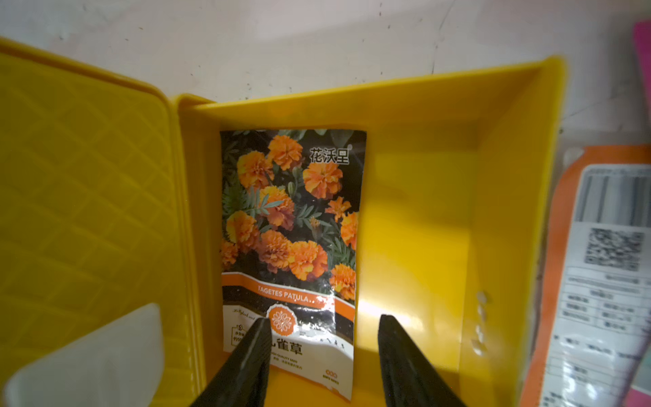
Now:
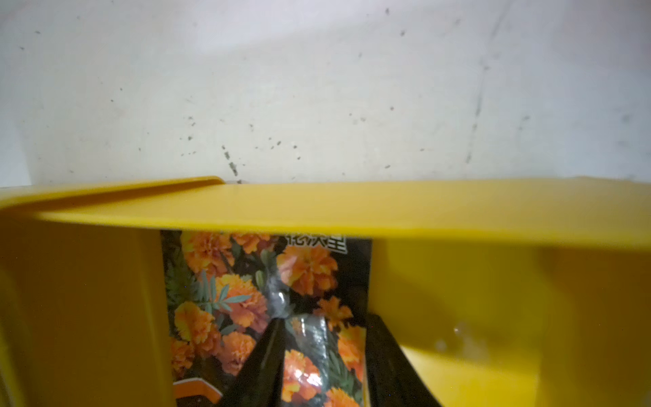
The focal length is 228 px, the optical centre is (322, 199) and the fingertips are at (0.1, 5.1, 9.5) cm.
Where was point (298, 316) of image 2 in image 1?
[314, 215]
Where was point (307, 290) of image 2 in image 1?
[322, 195]
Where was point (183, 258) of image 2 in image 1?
[237, 178]
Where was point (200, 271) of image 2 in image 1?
[249, 186]
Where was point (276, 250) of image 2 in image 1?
[303, 166]
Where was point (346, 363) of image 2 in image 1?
[345, 242]
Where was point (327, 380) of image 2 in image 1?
[332, 261]
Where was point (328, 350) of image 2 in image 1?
[333, 238]
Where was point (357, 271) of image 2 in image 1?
[355, 175]
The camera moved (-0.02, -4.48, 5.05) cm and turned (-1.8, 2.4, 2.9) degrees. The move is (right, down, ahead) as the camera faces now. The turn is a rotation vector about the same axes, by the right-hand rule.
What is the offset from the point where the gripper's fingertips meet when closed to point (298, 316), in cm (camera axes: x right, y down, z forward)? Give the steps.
Match in image 1: (314, 215)
Lens distortion: small
Without the rotation = (314, 215) rotated by (1.8, -2.4, -2.9) degrees = (305, 208)
Parallax in y = 208 - 316 = -108 px
Pixels from centre = 208 - 199 = 9 px
Depth = (focal length * move down - pixels from centre * move ahead) / parallax = (228 * (-4.48) - 9 * 5.05) / (-108) = (-1021.44 - 45.45) / (-108) = -1066.89 / (-108) = 9.9 cm
Right of the camera ~ -1.1 cm
Down from the camera ~ 4.8 cm
Offset = (right, down, depth) - fingertips = (-1.1, 4.8, 9.9) - (0.1, 5.1, 9.5) = (-1.2, -0.3, 0.4) cm
Between the fingers? yes
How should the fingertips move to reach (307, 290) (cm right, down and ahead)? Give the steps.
Match in image 1: (322, 195)
Lens distortion: small
Without the rotation = (322, 195) rotated by (1.8, -2.4, -2.9) degrees = (312, 188)
Parallax in y = 188 - 290 = -102 px
Pixels from centre = 188 - 199 = -11 px
Depth = (focal length * move down - pixels from centre * move ahead) / parallax = (228 * (-4.48) - (-11) * 5.05) / (-102) = (-1021.44 - (-55.55)) / (-102) = -965.89 / (-102) = 9.5 cm
Right of the camera ~ -0.6 cm
Down from the camera ~ 3.5 cm
Offset = (right, down, depth) - fingertips = (-0.6, 3.5, 9.5) - (0.1, 5.1, 9.5) = (-0.7, -1.6, 0.0) cm
Between the fingers? maybe
